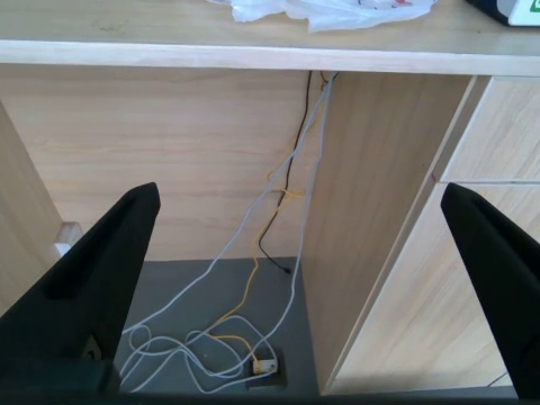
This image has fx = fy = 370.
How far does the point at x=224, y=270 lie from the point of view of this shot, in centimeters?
The range from the camera to the point at x=224, y=270 is 128.2 centimeters.
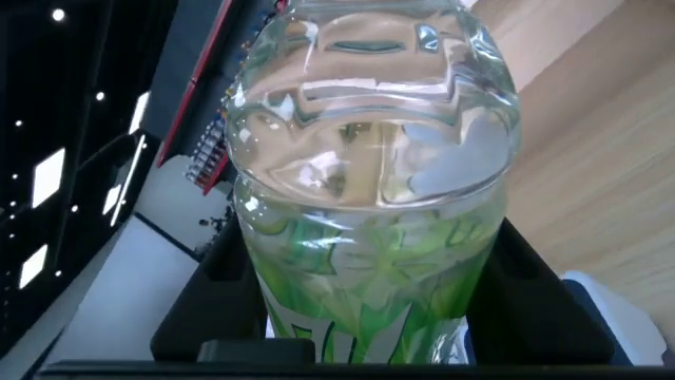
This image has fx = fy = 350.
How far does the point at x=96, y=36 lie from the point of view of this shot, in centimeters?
The range from the camera to the point at x=96, y=36 is 270.2 centimeters.
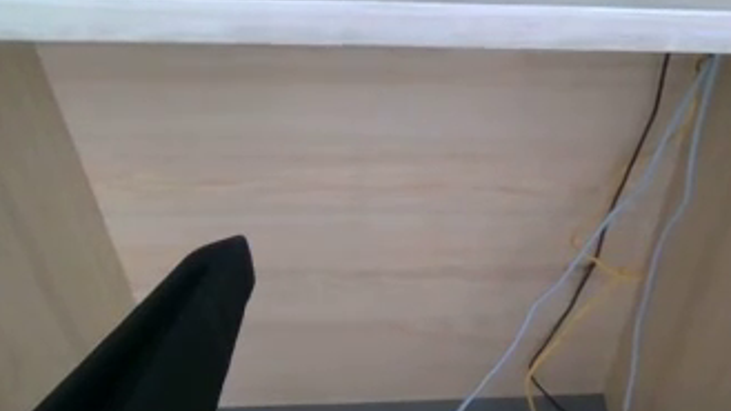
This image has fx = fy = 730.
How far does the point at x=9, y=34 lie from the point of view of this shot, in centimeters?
The range from the camera to the point at x=9, y=34 is 29.3 centimeters.
